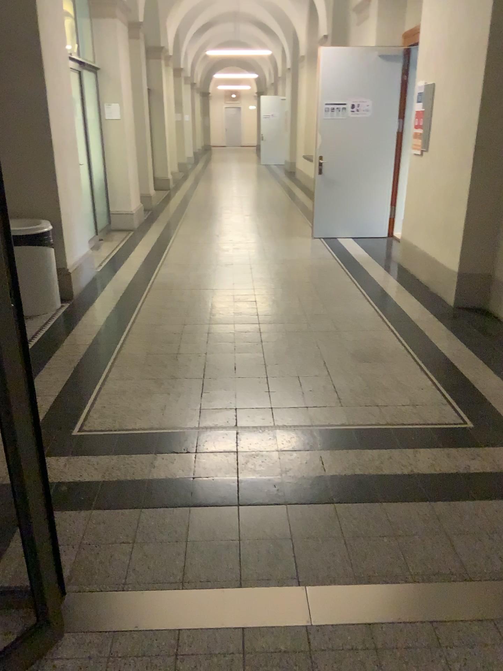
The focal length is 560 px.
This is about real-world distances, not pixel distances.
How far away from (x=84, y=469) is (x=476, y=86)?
156 inches

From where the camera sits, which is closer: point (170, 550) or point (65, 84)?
point (170, 550)

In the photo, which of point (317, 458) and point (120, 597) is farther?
point (317, 458)

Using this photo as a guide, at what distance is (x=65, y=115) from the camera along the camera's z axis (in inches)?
187

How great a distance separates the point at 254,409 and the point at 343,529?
41.1 inches

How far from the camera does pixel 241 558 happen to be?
2023 millimetres

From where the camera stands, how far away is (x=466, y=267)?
4613 millimetres

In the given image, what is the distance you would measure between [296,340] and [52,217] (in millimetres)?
2366

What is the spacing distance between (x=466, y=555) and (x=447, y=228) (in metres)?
3.49

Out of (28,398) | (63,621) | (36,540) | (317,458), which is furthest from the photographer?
(317,458)

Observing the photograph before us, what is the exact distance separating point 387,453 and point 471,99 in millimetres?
3143

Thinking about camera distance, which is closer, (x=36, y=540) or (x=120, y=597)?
(x=36, y=540)

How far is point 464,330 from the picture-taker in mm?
4281

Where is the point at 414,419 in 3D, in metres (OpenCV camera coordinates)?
(0.88, 0.49, 2.97)

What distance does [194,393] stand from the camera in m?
3.27

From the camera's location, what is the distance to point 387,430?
113 inches

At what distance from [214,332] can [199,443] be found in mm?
1532

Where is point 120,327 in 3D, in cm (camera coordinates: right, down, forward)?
(-101, 0, 430)

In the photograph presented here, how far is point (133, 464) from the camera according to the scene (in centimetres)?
259

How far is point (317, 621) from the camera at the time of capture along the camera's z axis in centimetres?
178

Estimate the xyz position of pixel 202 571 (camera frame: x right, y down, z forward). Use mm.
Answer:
(-172, 860, 1964)

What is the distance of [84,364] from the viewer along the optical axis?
12.0 feet

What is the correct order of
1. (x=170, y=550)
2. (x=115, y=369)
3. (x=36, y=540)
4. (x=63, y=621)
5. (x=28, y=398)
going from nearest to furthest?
(x=28, y=398) → (x=36, y=540) → (x=63, y=621) → (x=170, y=550) → (x=115, y=369)
